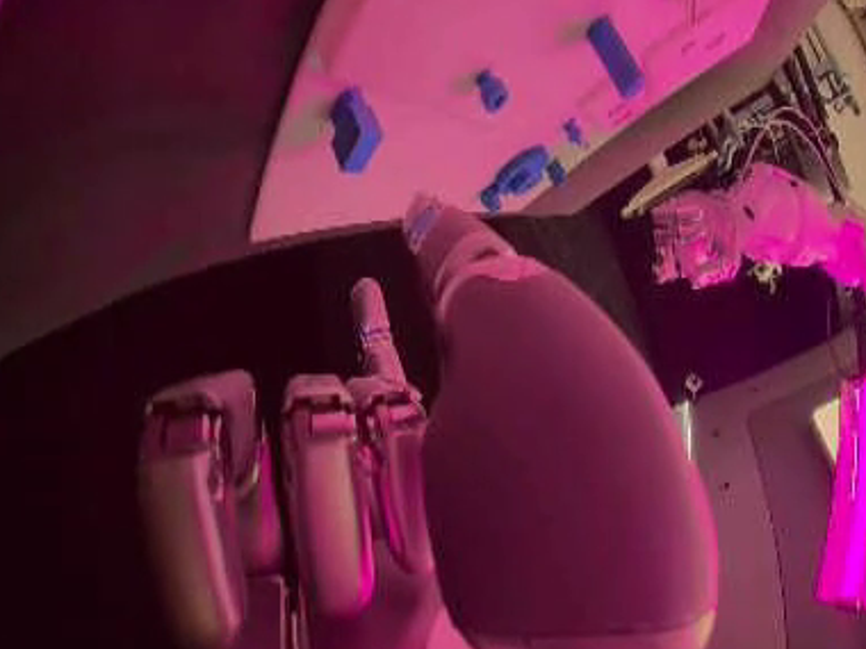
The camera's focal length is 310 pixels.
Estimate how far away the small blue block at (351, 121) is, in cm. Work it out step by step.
Physical size ≈ 3.0 cm
Opposite edges: (343, 92), (364, 166)
Apparent size = √((364 − 343)² + (166 − 92)²) = 77 px
Distance from the camera = focal length × physical size / apparent size = 310 × 3.0 / 77 = 12.1 cm
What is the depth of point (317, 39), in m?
0.086
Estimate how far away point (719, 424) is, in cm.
177.3
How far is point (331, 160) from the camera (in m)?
0.151
